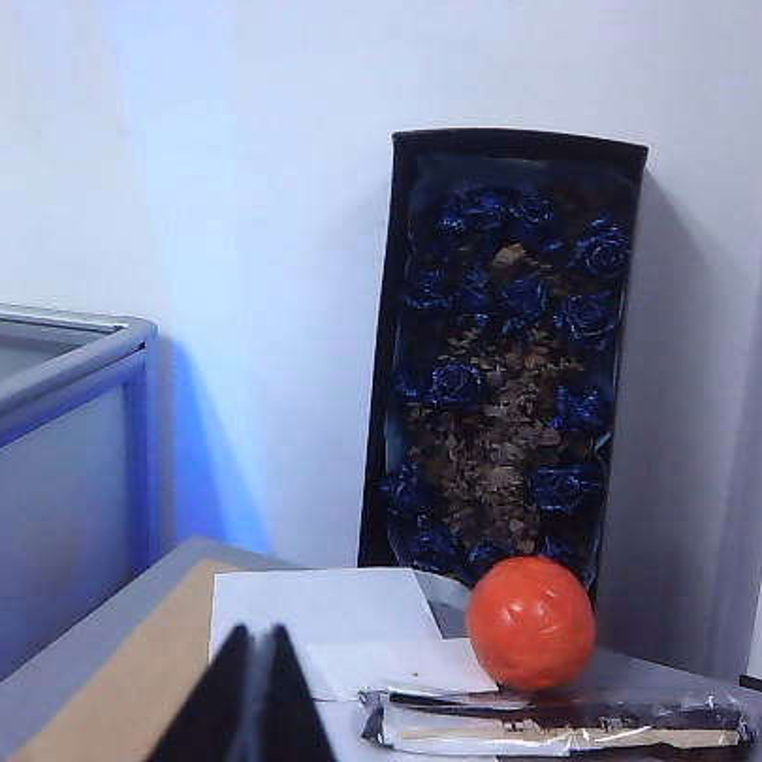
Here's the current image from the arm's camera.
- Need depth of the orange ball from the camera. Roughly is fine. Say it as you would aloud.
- Four hundred ninety-five millimetres
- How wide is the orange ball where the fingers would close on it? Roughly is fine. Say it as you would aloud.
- Seventy-seven millimetres
